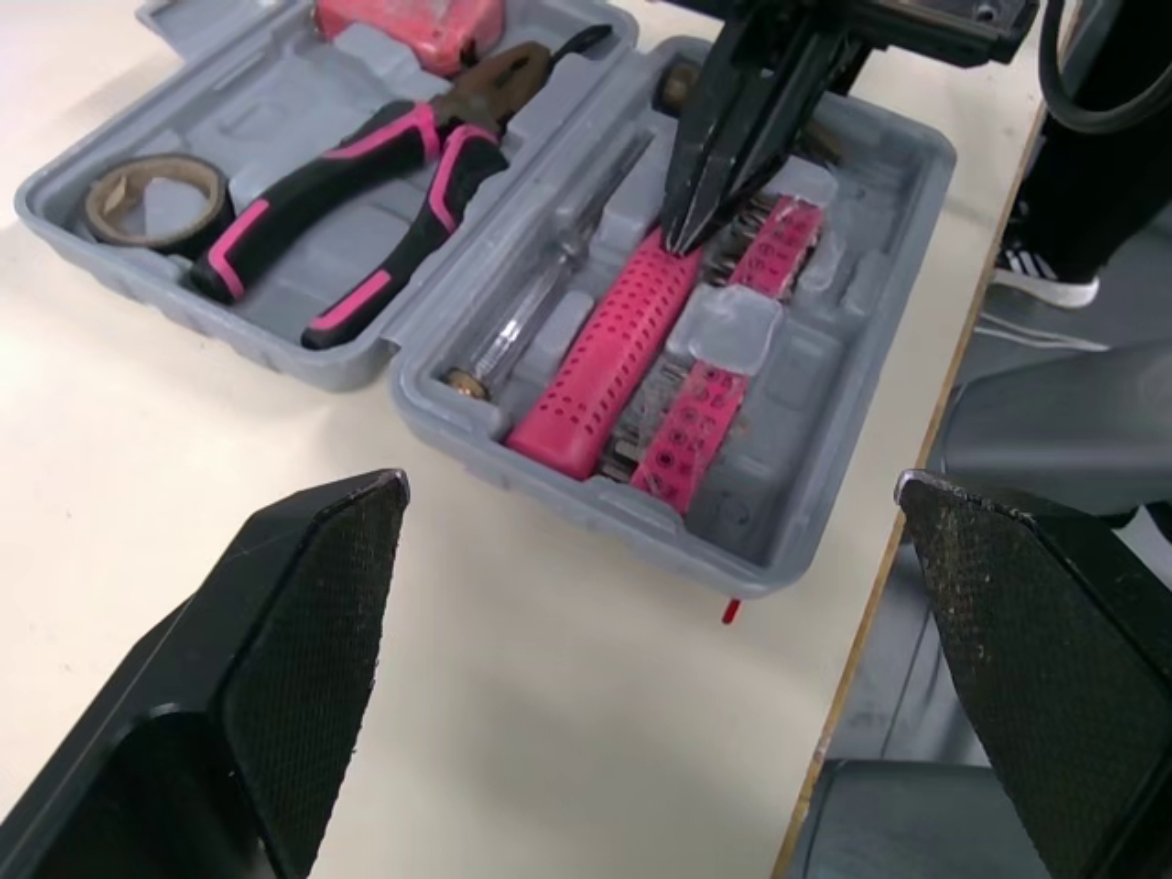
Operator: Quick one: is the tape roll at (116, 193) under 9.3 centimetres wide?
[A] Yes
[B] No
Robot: A
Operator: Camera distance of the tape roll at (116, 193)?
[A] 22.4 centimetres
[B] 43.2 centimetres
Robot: A
